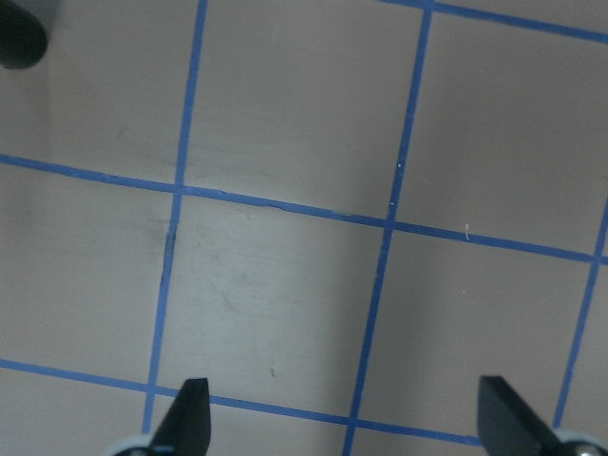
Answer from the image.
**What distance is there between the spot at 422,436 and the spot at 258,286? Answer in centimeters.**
26.6

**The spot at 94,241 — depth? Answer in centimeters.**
49.9

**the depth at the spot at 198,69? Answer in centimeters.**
47.9

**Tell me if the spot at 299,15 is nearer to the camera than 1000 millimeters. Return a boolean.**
true

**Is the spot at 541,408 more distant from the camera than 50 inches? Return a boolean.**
false

